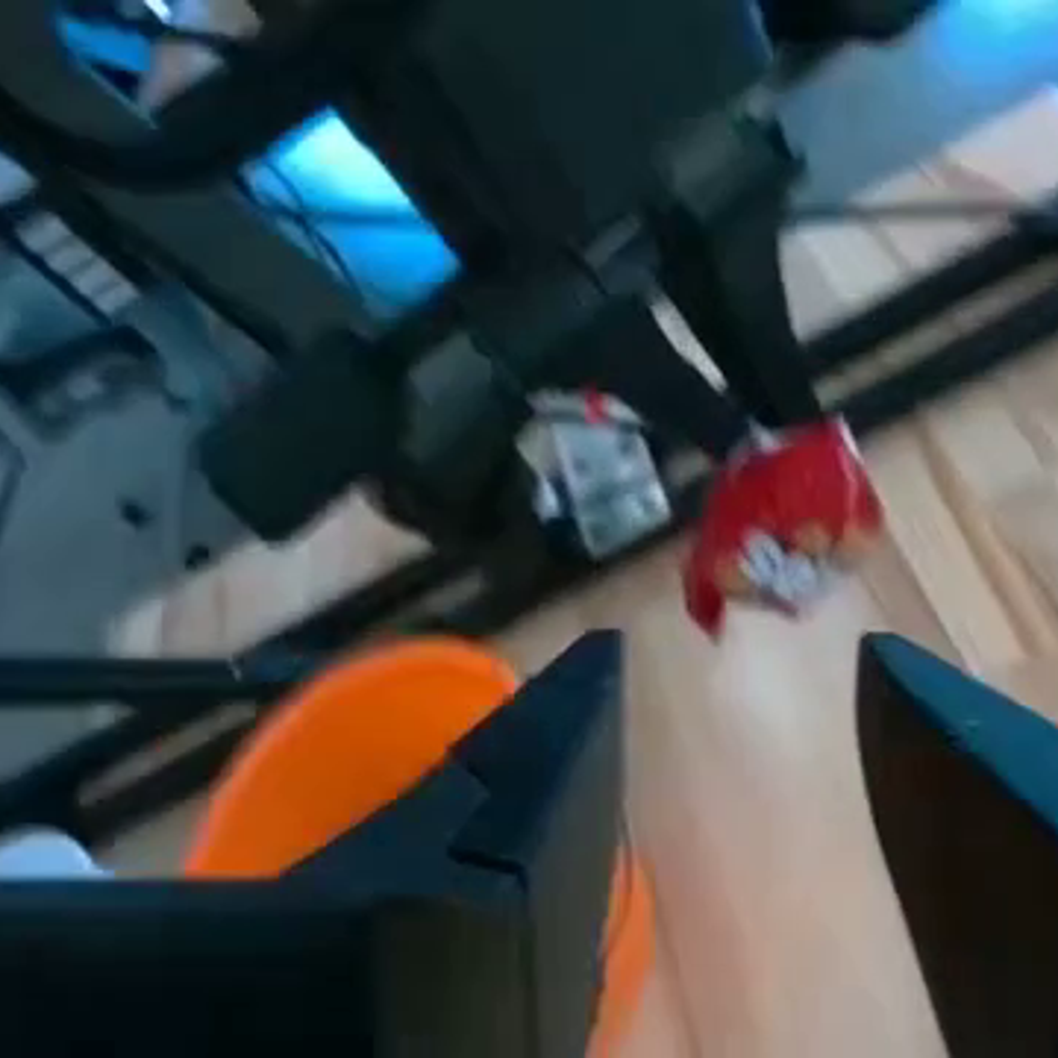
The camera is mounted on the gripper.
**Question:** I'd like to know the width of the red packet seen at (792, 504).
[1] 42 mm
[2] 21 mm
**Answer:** 1

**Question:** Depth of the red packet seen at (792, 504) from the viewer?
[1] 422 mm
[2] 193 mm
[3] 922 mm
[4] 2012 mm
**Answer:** 2

